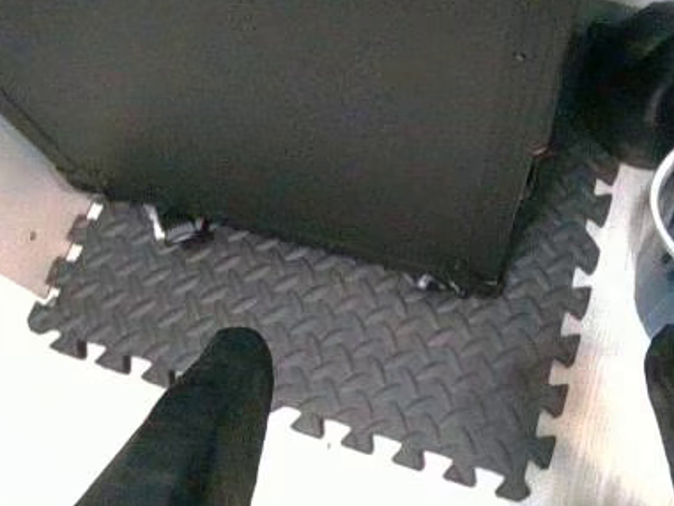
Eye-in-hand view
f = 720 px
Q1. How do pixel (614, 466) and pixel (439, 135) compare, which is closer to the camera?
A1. Pixel (439, 135)

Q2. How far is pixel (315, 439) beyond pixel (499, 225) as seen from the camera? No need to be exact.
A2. 16 centimeters

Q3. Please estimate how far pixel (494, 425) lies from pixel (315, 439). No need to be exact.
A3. 18 centimeters

